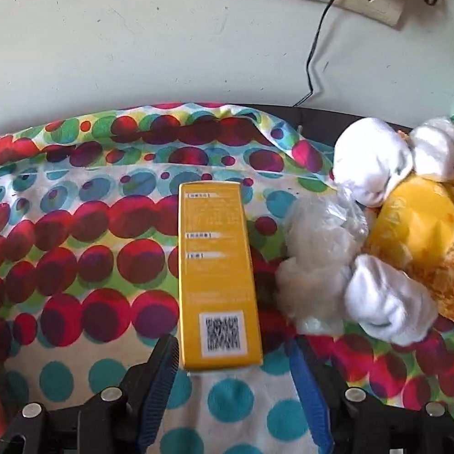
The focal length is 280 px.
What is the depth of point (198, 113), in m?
0.178
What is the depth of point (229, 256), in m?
0.117
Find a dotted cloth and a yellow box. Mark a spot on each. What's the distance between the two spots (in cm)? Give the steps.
Dotted cloth: at (238, 452), depth ≈ 12.7 cm
Yellow box: at (217, 270), depth ≈ 11.4 cm
Gap in the image plane ≈ 9.9 cm
Depth gap = 12.7 - 11.4 = 1.3 cm
Distance = sqrt(gap in the image plane^2 + depth gap^2) = sqrt(9.9^2 + 1.3^2) = 10.0 cm
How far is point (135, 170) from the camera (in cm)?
19.5
